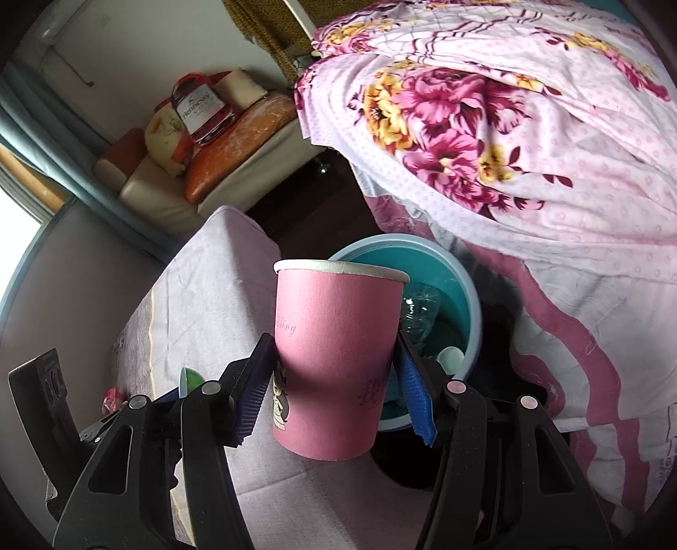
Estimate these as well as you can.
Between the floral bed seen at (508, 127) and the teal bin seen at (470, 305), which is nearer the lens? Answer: The floral bed.
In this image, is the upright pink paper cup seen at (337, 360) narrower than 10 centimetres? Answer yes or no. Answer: Yes.
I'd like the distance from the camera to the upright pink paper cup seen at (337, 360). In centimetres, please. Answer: 9.5 centimetres.
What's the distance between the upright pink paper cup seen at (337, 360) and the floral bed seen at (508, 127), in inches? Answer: 9.2 inches.
